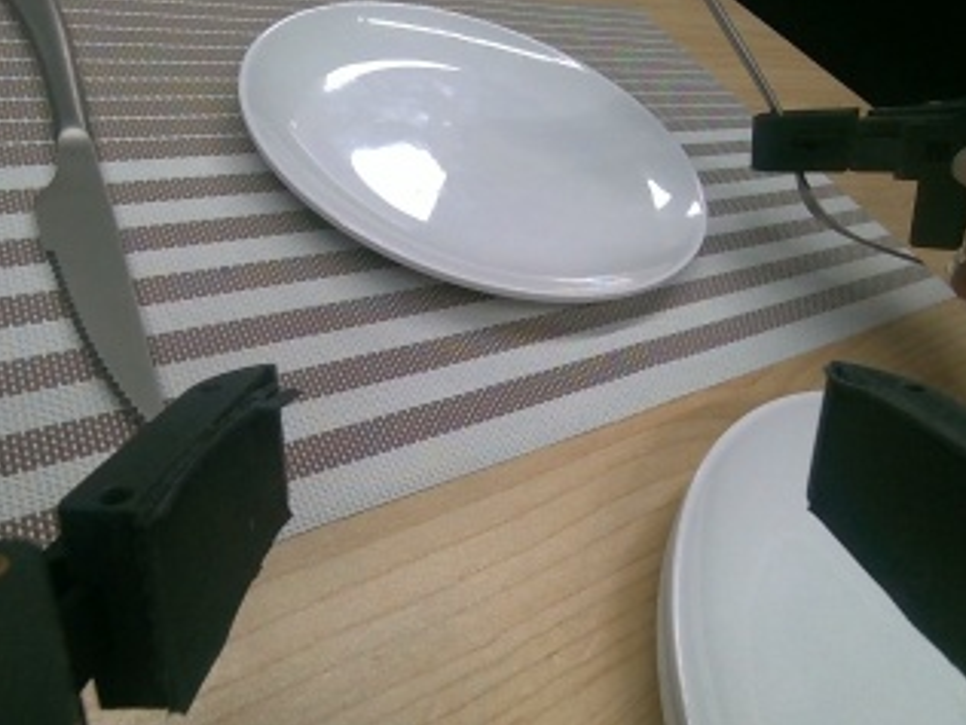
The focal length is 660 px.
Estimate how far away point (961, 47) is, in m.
1.045
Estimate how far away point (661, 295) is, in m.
0.271
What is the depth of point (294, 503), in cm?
16.8
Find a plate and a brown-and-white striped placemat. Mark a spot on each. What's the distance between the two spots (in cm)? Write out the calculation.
Plate: at (450, 139), depth ≈ 29.0 cm
Brown-and-white striped placemat: at (450, 377), depth ≈ 20.9 cm
Gap in the image plane ≈ 10.2 cm
Depth gap = 29.0 − 20.9 = 8.1 cm
Distance = √(gap in the image plane² + depth gap²) = √(10.2² + 8.1²) = 13.0 cm
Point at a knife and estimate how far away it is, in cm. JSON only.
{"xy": [74, 209], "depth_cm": 20.1}
